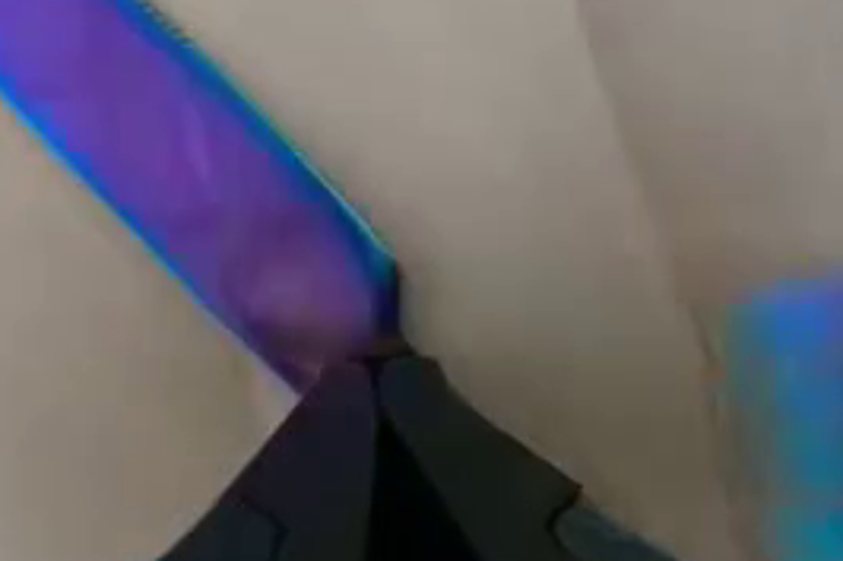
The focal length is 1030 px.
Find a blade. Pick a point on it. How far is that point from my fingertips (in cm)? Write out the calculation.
Where the fingertips would meet: at (373, 395), depth ≈ 10.9 cm
Blade: at (64, 74), depth ≈ 10.7 cm
Forward = object depth - fingertip depth = 10.7 - 10.9 = -0.2 cm
Right of the fingertips ≈ -3.2 cm
Down from the fingertips ≈ -3.4 cm
Distance = √(forward² + right² + down²) = √((-0.2)² + (-3.2)² + (-3.4)²) = 4.7 cm
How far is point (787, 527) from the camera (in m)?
0.096
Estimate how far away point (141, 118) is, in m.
0.106
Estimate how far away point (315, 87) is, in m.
0.104
